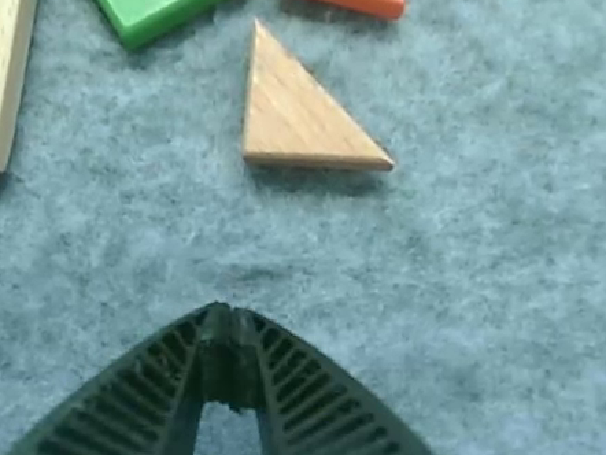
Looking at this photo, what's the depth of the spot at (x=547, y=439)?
14.3 cm

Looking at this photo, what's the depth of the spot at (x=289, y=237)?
14.8 cm

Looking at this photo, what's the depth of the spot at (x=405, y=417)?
14.3 cm

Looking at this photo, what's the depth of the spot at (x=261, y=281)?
14.6 cm

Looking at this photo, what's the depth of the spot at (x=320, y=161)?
14.3 cm

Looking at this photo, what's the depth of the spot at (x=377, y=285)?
14.7 cm

